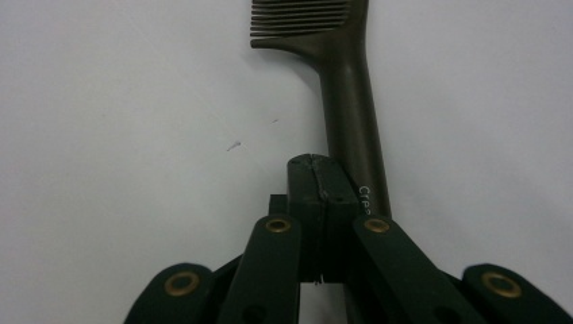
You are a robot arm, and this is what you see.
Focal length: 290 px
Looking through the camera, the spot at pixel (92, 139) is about 4.5 inches away.
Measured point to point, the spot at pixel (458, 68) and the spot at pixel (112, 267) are 6.2 inches apart.
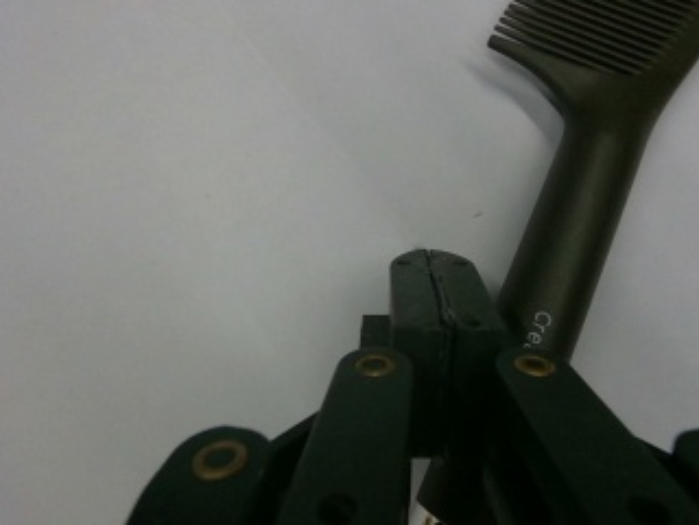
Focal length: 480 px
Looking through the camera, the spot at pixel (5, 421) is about 4.6 inches away.
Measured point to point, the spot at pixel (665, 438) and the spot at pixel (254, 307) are 3.9 inches apart.
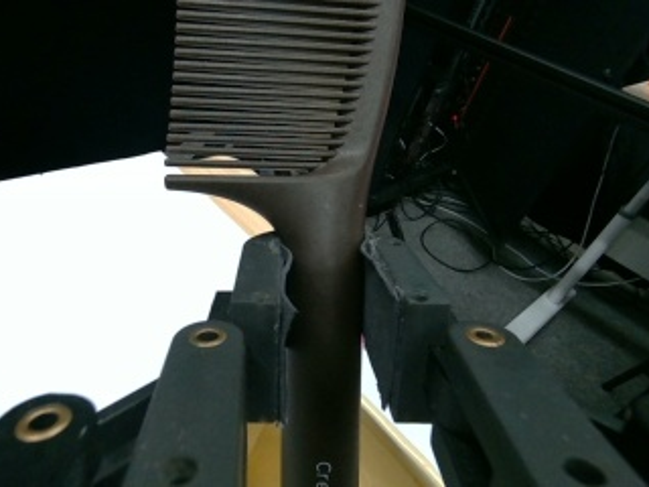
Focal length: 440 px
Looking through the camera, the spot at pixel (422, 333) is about 3.0 inches away.
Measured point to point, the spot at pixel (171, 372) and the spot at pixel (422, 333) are 1.6 inches apart.
